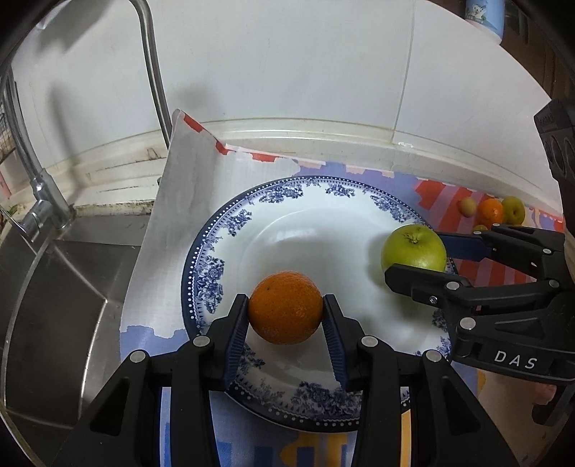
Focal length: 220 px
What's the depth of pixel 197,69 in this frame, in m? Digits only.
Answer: 0.167
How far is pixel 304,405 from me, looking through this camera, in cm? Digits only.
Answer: 9.5
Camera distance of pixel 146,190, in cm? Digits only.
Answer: 23.9
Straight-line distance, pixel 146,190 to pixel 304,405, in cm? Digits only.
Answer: 28.5
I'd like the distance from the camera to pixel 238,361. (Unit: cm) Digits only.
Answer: 8.3
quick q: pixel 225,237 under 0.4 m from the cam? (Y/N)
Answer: Y
